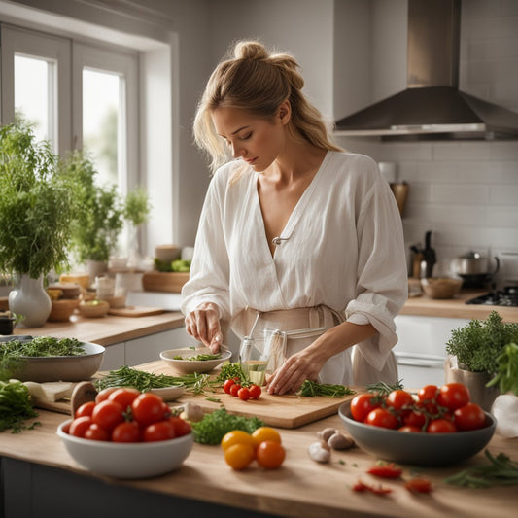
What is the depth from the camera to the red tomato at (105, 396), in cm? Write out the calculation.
Edge pixels: (95, 399), (117, 388)
Physical span across the line of sight ≈ 5.2 cm
Span in pixels = √((117 - 95)² + (399 - 388)²) = 25 px
Focal length ≈ 810 px
Depth = focal length × physical span / span in pixels = 810 × 5.2 / 25 = 168.5 cm
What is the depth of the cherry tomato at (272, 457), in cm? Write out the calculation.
Edge pixels: (256, 455), (285, 455)
Physical span across the line of sight ≈ 5.6 cm
Span in pixels = 285 - 256 = 29 px
Depth = focal length × physical span / span in pixels = 810 × 5.6 / 29 = 156.4 cm
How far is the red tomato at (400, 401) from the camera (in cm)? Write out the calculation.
Edge pixels: (386, 401), (414, 401)
Physical span across the line of sight ≈ 5.4 cm
Span in pixels = 414 - 386 = 28 px
Depth = focal length × physical span / span in pixels = 810 × 5.4 / 28 = 156.2 cm
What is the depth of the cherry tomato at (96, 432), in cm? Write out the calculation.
Edge pixels: (84, 434), (109, 434)
Physical span across the line of sight ≈ 4.6 cm
Span in pixels = 109 - 84 = 25 px
Depth = focal length × physical span / span in pixels = 810 × 4.6 / 25 = 149.0 cm
